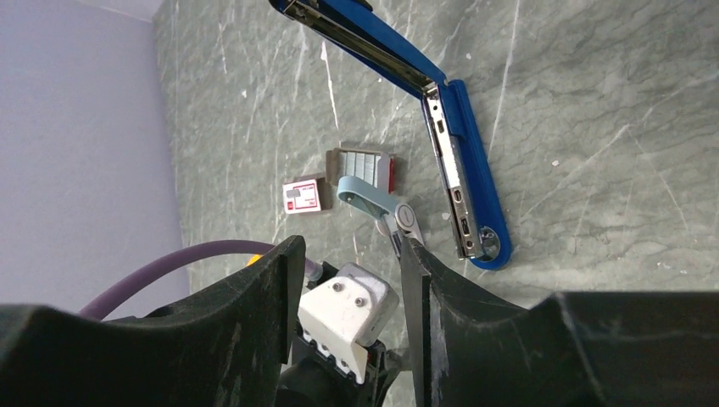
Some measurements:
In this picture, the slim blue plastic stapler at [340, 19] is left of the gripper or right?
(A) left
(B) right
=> (A)
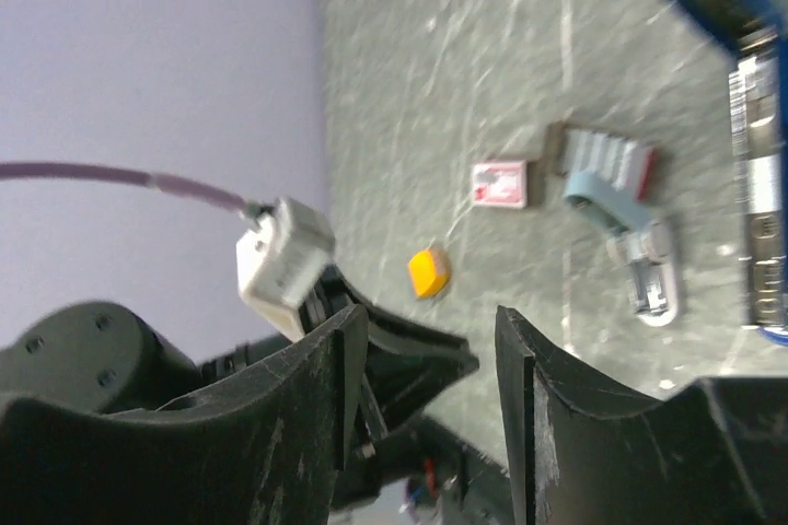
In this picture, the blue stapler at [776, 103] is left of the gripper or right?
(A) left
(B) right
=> (B)
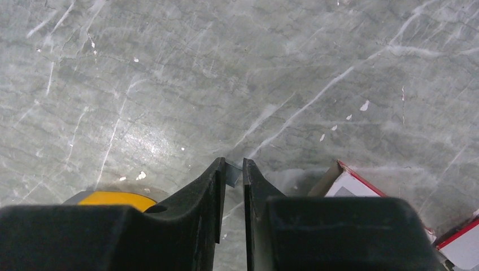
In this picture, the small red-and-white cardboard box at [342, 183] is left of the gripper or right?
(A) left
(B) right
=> (B)
